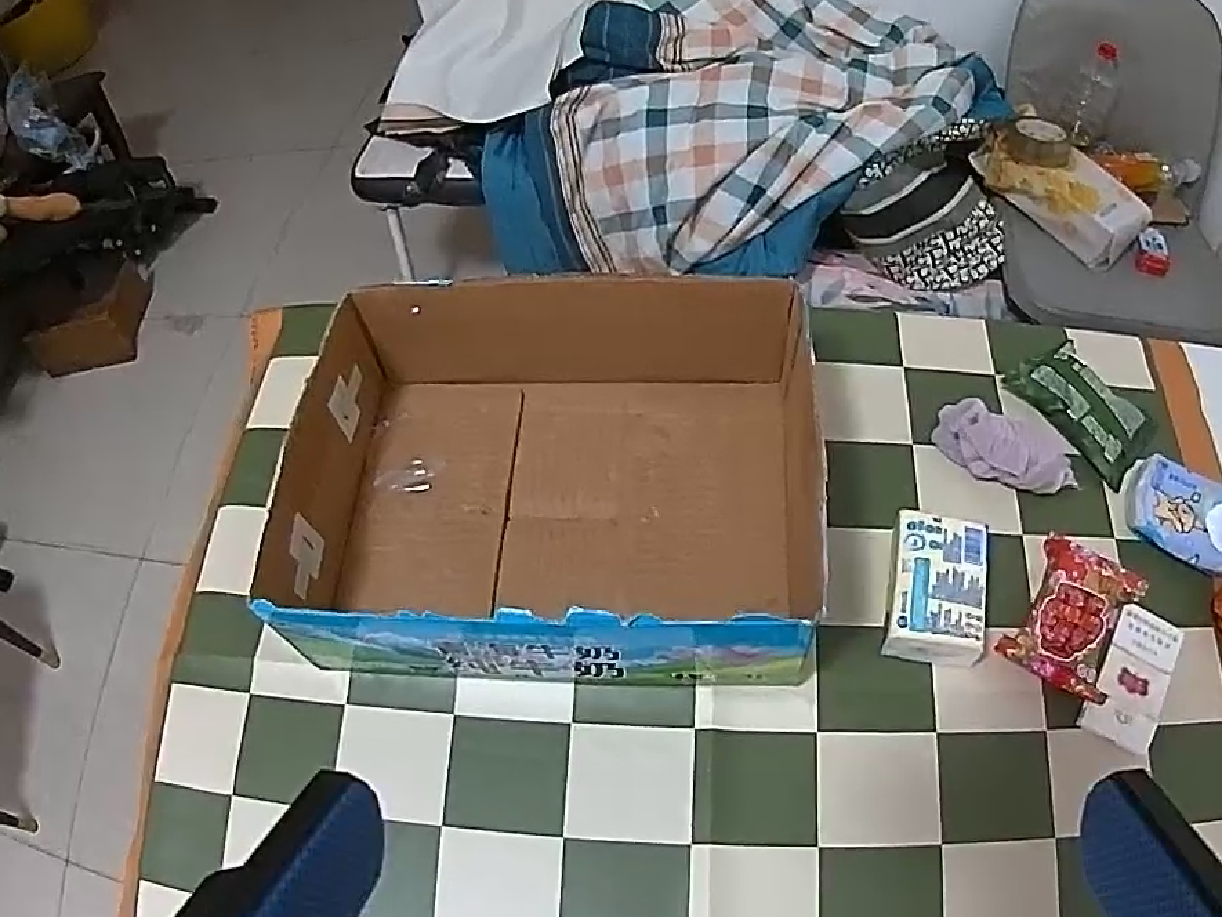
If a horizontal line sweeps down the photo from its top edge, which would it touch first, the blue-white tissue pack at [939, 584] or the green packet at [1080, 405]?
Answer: the green packet
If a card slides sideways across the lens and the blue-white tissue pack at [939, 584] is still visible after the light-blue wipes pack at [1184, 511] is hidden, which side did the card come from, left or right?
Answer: right
